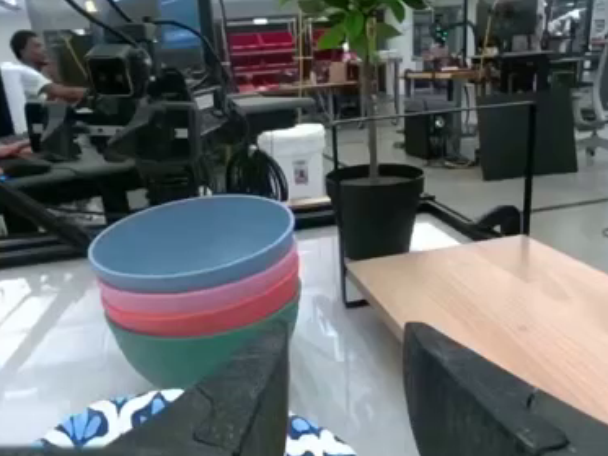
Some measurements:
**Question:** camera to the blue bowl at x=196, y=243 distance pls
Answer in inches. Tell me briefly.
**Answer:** It's about 18.2 inches away.

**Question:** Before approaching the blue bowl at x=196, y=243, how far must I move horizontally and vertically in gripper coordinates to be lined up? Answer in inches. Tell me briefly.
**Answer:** Shift 3.8 inches left and 3.9 inches down.

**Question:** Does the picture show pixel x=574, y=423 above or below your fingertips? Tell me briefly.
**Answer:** Pixel x=574, y=423 appears below the fingertips in the picture.

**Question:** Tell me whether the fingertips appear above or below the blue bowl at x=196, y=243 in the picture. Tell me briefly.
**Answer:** In the picture, the fingertips are below the blue bowl at x=196, y=243.

